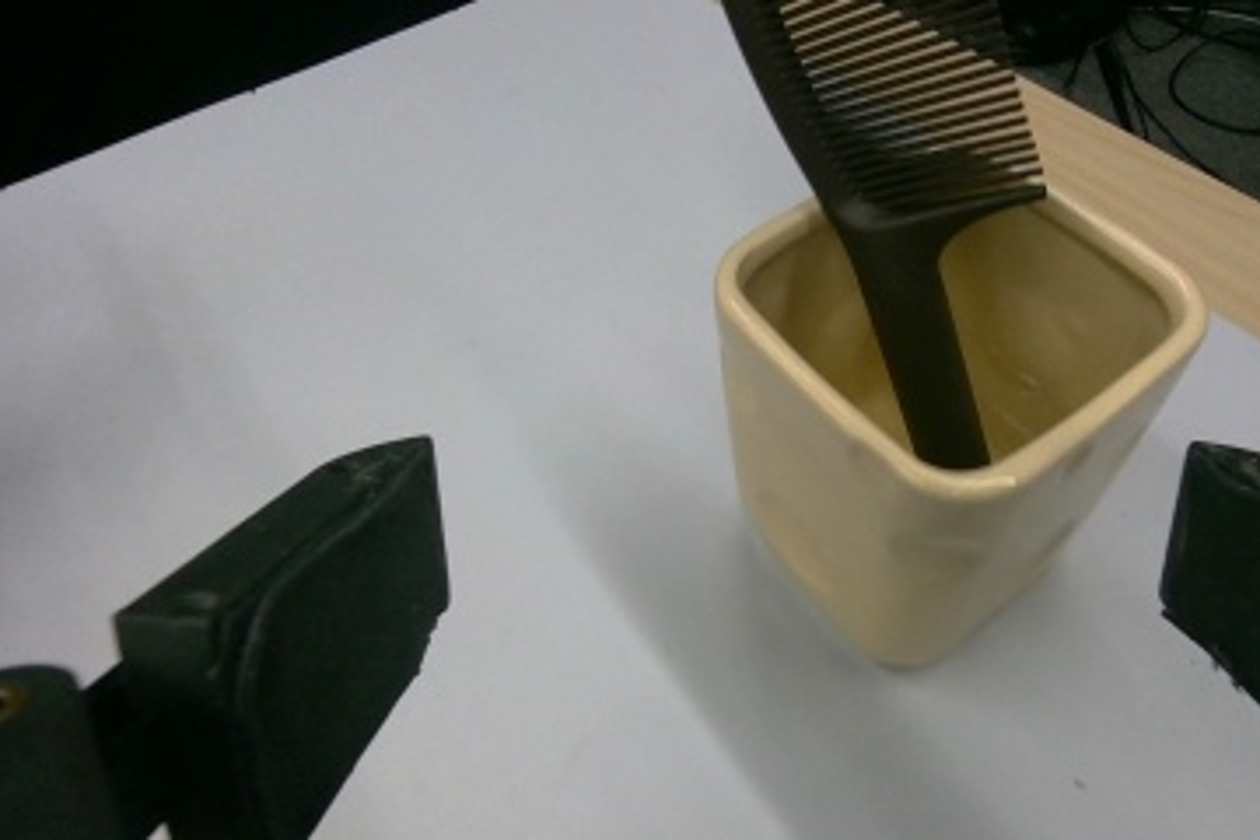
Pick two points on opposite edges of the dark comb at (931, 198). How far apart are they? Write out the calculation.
Real span ≈ 4.3 cm
Opposite edges: (842, 237), (1035, 154)
Apparent span = sqrt((1035 - 842)^2 + (237 - 154)^2) = 210 px
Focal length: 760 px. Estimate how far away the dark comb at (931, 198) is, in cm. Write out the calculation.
Depth = focal length * real span / apparent span = 760 * 4.3 / 210 = 15.6 cm
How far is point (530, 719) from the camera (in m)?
0.220
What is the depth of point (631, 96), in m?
0.396
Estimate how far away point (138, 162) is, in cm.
38.9
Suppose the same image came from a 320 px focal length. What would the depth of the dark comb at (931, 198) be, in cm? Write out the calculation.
Depth = focal length * real span / apparent span = 320 * 4.3 / 210 = 6.6 cm
